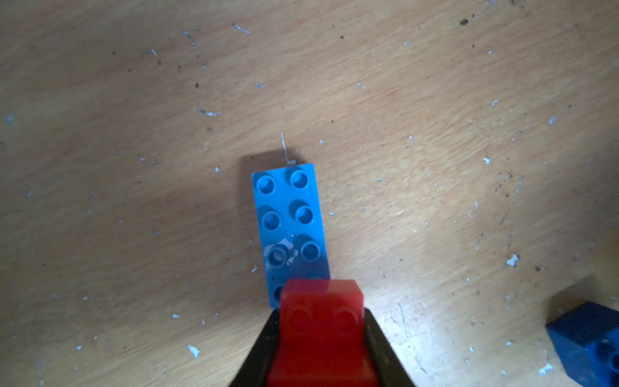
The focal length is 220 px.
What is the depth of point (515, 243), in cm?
13.1
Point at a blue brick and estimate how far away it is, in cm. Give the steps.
Pixel: (287, 200)
Endpoints: (260, 240), (323, 231)
Size in pixels = √((323 − 260)² + (240 − 231)²) = 64 px
Real size ≈ 3.1 cm
Depth = focal length × real size / size in pixels = 220 × 3.1 / 64 = 10.7 cm
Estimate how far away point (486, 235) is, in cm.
13.0
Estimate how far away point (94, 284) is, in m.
0.121
